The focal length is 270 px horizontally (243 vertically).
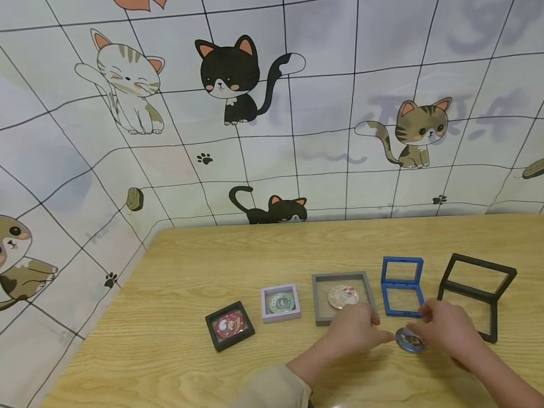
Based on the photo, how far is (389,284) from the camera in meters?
0.50

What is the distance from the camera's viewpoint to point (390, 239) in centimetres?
61.8

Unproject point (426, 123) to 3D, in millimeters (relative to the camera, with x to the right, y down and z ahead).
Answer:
(317, -183, 531)

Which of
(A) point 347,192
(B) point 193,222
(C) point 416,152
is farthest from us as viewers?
(B) point 193,222

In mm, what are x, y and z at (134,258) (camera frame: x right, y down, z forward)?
(-319, 140, 649)

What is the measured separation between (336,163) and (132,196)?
479mm

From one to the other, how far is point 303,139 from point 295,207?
0.21 metres

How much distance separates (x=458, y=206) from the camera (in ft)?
2.16

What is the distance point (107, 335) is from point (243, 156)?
466 mm

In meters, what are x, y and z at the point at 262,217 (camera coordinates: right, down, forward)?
(-0.024, 0.041, 0.738)

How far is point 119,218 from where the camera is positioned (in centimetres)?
60.2

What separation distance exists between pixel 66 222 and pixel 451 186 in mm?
807

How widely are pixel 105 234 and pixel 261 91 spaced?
44.2 cm

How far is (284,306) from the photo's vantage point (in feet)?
1.63

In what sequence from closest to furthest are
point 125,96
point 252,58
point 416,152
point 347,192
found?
point 252,58 < point 125,96 < point 416,152 < point 347,192

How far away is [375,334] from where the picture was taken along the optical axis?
1.180 feet

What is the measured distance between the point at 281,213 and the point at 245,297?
26.6cm

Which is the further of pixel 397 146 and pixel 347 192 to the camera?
pixel 347 192

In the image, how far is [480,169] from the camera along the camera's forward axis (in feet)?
1.91

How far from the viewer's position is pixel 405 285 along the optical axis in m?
0.50

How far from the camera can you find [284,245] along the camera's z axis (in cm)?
65.1

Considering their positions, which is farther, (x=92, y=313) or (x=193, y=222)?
(x=193, y=222)

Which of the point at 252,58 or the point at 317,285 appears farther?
the point at 317,285
